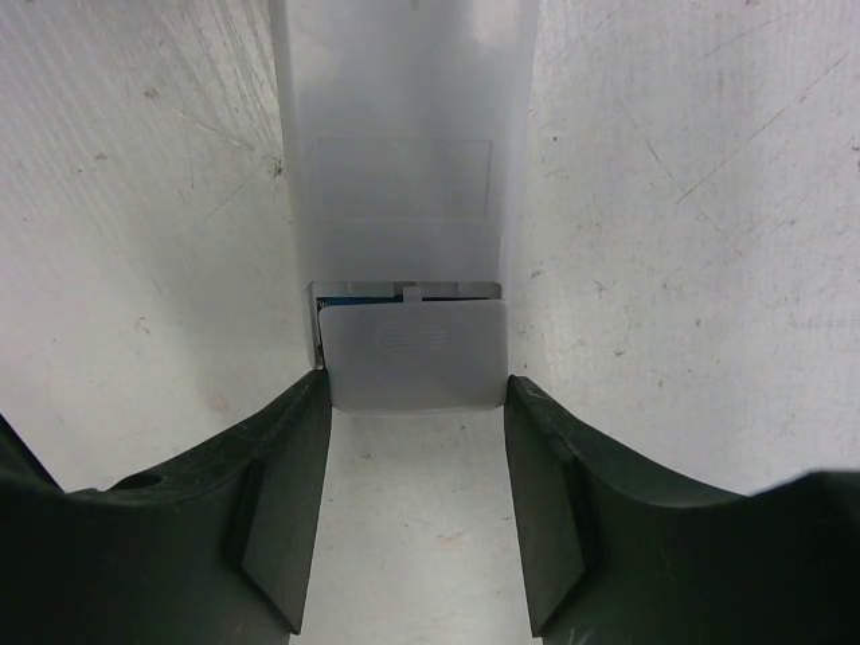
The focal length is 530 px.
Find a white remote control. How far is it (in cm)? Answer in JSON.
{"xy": [403, 175], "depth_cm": 11.8}
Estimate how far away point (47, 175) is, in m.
0.132
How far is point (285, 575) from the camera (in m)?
0.099
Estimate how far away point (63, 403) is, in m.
0.165
